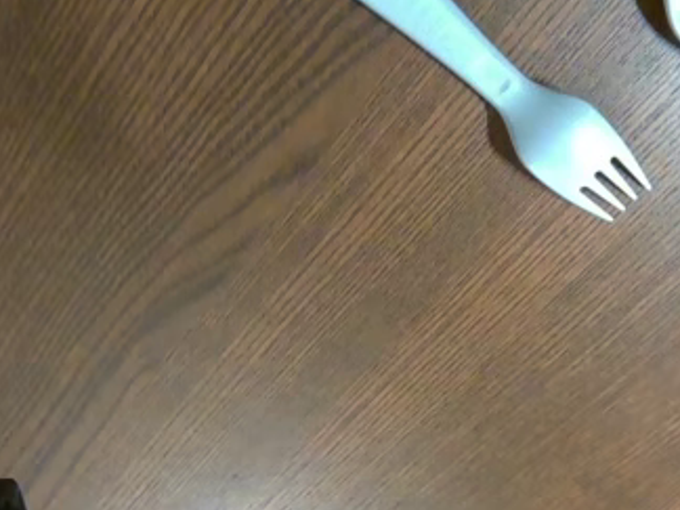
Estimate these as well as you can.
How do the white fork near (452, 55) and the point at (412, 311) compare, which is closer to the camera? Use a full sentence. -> In the comparison between the white fork near (452, 55) and the point at (412, 311), the closer to the camera is the white fork near (452, 55).
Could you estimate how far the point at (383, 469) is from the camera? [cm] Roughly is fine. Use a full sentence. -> Along the camera's viewing axis, the point at (383, 469) is 28 centimeters out.
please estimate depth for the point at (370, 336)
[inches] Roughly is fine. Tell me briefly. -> The point at (370, 336) is at a depth of 10 inches.
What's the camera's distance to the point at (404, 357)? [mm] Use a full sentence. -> The point at (404, 357) has a depth from the camera of 249 millimeters.
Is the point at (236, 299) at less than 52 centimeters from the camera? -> Yes.
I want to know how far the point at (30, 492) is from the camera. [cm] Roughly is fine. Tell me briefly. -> The depth of the point at (30, 492) is 27 centimeters.
